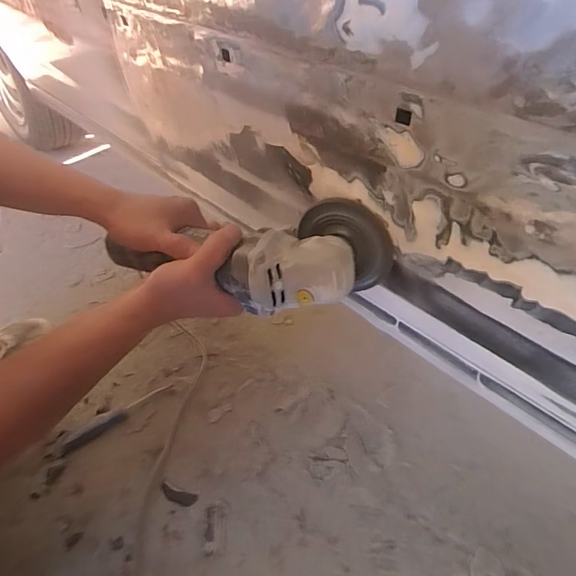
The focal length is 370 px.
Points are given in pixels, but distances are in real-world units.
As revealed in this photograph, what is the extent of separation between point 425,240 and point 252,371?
471mm

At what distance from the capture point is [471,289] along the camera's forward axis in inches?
12.05

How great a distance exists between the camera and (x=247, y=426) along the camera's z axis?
2.009 feet

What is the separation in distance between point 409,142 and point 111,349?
0.303 metres

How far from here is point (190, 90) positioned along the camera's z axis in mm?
413

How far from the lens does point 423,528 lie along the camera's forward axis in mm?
518

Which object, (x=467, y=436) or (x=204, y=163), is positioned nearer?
(x=204, y=163)

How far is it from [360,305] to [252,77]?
277 millimetres

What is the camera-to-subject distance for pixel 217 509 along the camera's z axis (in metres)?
0.526

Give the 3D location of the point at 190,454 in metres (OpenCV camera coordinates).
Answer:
(-0.151, 0.258, 0.579)

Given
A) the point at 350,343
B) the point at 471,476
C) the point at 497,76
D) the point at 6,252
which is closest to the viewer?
the point at 497,76

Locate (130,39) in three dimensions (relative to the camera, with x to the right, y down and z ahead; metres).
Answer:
(-0.189, -0.298, 0.449)

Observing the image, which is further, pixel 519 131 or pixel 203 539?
pixel 203 539

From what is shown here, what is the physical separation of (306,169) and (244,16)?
0.426ft

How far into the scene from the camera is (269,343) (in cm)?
74.6

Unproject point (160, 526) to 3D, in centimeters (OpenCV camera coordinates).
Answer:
(-17.4, 32.5, 51.0)

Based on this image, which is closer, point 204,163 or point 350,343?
point 204,163

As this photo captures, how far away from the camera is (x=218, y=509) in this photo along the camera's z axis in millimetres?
526

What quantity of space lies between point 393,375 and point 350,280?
431 mm

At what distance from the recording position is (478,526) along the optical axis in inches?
20.39

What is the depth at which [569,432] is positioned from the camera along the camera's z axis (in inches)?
13.36

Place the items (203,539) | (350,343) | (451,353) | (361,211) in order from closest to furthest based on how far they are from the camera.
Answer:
1. (361,211)
2. (451,353)
3. (203,539)
4. (350,343)

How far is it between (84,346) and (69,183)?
0.153 metres
